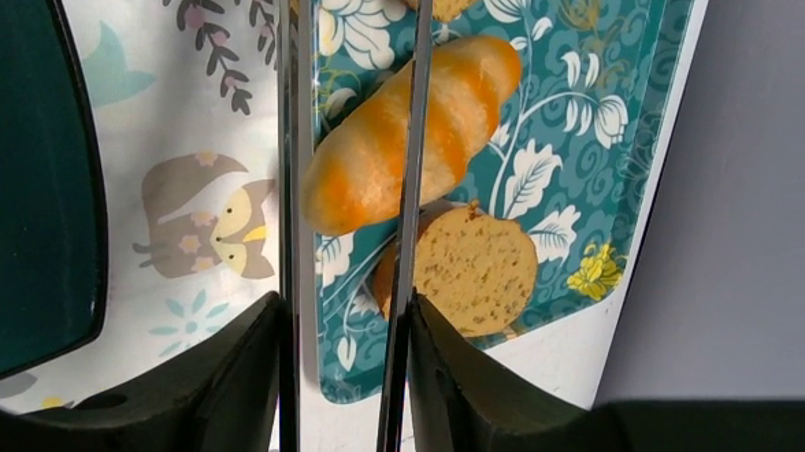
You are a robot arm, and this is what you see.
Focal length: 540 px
Is the tray located at (593, 4) closer to the left or right edge of the photo?
(A) right (B) left
Answer:
(A)
From the middle of the image, which direction, right or left, should a sideways sweep go so that it meets the tray located at (593, 4) on its way to the border?
(A) right (B) left
Answer:
(A)
